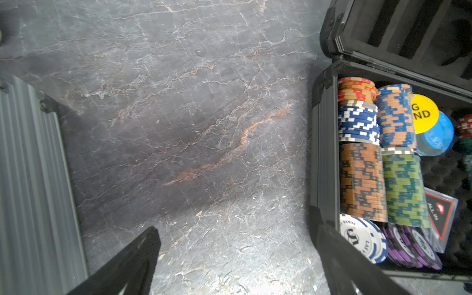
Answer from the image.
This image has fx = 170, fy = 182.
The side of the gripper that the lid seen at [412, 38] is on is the right.
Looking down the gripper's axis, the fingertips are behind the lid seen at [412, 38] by 7.2 inches.
